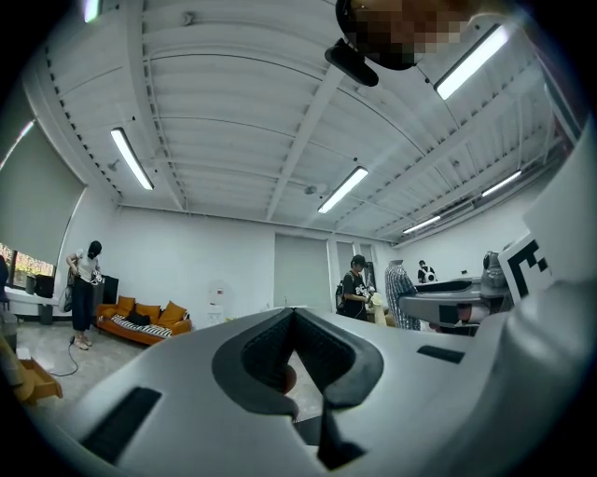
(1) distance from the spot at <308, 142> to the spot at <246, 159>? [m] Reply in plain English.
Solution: Measured point to point, the spot at <308, 142> and the spot at <246, 159> are 0.9 m apart.
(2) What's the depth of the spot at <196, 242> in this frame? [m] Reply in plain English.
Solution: Seen from the camera, the spot at <196, 242> lies at a depth of 2.6 m.
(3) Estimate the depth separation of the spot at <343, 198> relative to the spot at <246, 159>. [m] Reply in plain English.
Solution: The depth of the spot at <343, 198> exceeds that of the spot at <246, 159> by 1.0 m.
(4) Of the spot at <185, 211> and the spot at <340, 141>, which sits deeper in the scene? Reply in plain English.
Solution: Of the two, the spot at <185, 211> and the spot at <340, 141>, the farther is the spot at <185, 211>.
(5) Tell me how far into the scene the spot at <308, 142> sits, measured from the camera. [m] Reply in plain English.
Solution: The spot at <308, 142> appears at a camera distance of 1.6 m.
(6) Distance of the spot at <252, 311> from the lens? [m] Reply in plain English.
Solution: The spot at <252, 311> has a depth from the camera of 2.5 m.
